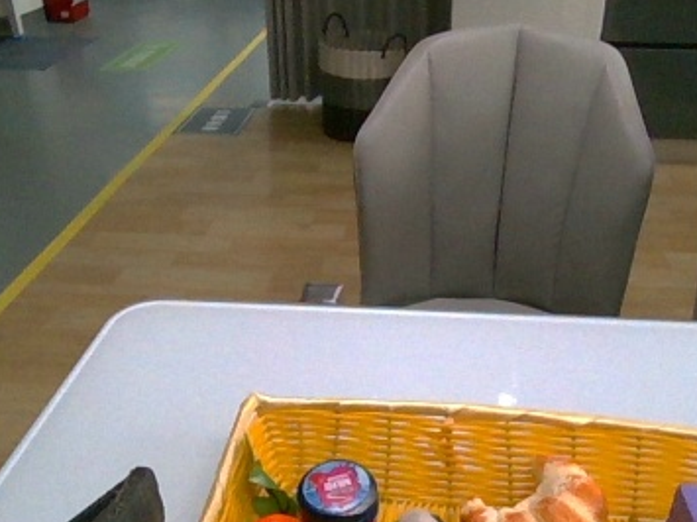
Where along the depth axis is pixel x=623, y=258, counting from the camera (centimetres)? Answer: about 101.6 centimetres
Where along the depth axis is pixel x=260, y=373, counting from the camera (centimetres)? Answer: about 73.6 centimetres
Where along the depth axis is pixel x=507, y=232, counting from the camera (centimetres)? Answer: about 108.0 centimetres
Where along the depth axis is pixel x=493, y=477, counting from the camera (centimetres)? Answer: about 53.8 centimetres
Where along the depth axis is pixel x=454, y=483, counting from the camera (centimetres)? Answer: about 54.0 centimetres
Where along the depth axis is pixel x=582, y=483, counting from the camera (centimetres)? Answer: about 48.7 centimetres
